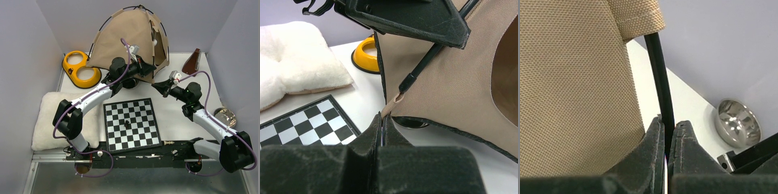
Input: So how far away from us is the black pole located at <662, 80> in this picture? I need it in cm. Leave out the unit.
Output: 12.1
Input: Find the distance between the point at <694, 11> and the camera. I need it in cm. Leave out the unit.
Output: 65.3
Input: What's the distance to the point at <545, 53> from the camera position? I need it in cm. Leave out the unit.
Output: 12.8
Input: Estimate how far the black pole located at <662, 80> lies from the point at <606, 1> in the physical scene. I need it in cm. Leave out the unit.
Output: 4.3
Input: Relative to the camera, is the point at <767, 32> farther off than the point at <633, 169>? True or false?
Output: true
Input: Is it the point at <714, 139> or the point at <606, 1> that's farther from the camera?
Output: point at <714, 139>
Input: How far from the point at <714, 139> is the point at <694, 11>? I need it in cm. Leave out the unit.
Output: 30.2
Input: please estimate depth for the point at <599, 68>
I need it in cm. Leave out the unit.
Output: 13.9
